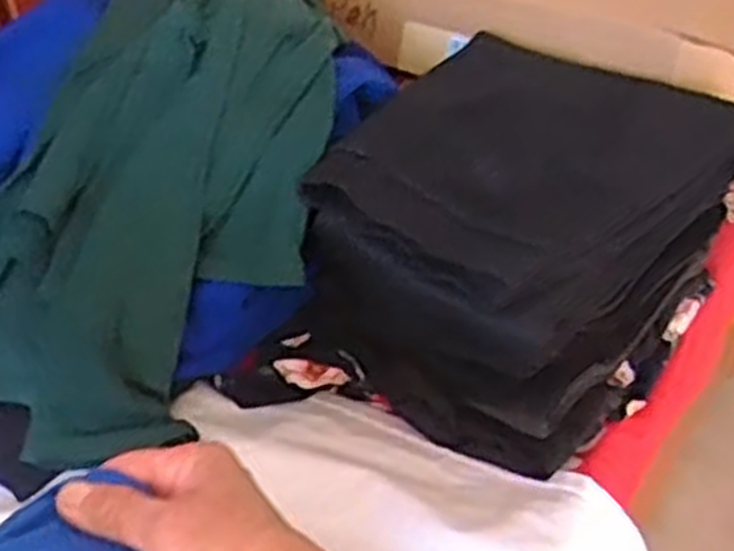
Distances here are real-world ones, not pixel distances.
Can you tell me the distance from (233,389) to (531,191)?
0.261 metres

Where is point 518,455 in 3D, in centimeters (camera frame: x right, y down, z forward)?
(10.2, 12.1, 68.7)

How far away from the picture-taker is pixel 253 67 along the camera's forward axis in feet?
2.279

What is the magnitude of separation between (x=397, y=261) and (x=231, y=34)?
188 mm

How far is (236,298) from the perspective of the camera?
69.1 cm

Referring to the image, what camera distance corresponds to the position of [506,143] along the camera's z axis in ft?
2.236

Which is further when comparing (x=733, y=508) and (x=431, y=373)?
(x=733, y=508)

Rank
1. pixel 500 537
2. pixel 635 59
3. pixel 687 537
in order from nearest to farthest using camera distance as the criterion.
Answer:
pixel 500 537
pixel 635 59
pixel 687 537

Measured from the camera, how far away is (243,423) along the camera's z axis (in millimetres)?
711

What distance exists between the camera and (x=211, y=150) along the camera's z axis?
67.5 centimetres

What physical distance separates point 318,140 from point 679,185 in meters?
0.269

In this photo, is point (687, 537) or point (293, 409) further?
point (687, 537)

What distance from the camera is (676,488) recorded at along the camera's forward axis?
1068 mm

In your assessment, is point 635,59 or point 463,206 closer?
point 463,206

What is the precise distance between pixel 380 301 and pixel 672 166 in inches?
9.53

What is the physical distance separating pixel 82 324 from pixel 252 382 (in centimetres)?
13.1

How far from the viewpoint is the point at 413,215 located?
0.658 m

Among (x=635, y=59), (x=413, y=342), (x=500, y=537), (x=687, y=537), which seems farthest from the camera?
(x=687, y=537)

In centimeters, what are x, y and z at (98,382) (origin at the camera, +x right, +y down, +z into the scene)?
(-17.3, 6.9, 67.6)

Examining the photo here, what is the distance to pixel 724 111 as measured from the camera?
766mm

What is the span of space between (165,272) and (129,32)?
0.159 m

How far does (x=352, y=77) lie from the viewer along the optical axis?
75.5cm

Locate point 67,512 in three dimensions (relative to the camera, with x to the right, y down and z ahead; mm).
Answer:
(-124, 99, 436)
